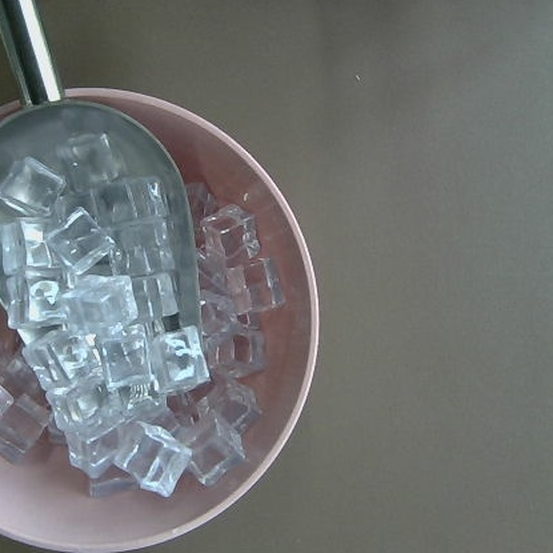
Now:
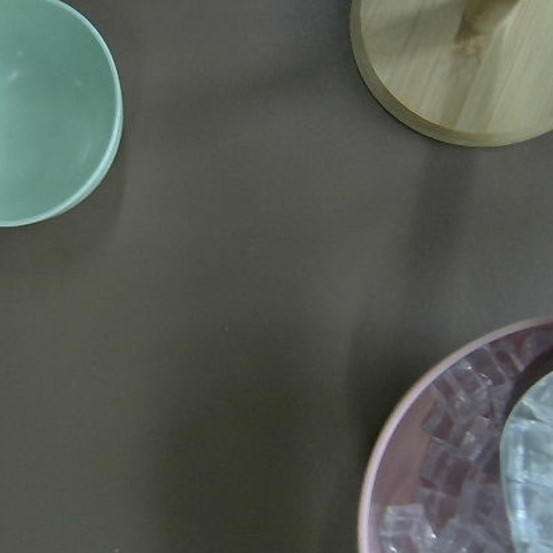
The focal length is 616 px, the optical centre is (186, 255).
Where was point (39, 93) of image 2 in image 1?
out of view
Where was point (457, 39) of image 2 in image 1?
out of view
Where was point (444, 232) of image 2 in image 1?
[16, 87]
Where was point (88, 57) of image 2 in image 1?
out of view
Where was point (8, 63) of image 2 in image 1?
out of view
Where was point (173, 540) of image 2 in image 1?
out of view
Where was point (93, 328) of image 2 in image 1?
out of view
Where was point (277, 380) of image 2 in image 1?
out of view
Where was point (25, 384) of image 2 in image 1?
out of view
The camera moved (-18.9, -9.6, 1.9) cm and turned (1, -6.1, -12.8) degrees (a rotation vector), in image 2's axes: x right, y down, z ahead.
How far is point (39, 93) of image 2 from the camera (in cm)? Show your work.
Match in image 1: out of view, so can't triangulate
Depth ≈ 39.7 cm
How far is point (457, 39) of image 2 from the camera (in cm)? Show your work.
Match in image 1: out of view, so can't triangulate
Depth ≈ 35.5 cm
